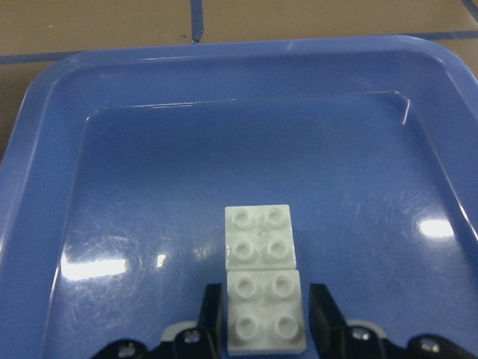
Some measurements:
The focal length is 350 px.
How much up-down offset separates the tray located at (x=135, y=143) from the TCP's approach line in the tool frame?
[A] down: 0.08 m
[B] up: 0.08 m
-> B
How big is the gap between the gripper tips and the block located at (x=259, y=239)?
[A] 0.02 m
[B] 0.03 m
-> B
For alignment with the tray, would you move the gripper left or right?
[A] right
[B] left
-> B
